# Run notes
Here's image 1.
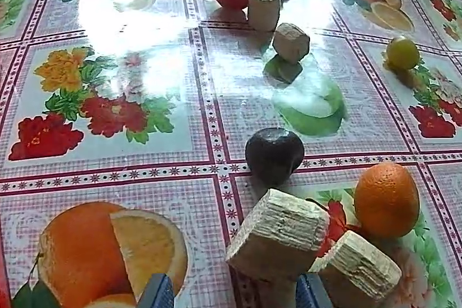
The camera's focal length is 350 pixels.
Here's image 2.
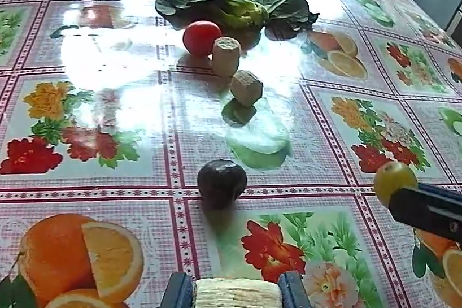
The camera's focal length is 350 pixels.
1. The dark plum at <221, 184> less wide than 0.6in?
No.
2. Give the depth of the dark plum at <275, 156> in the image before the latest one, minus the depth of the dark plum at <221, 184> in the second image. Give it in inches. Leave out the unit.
-1.3
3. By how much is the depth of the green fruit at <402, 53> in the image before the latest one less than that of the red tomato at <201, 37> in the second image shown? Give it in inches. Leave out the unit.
1.4
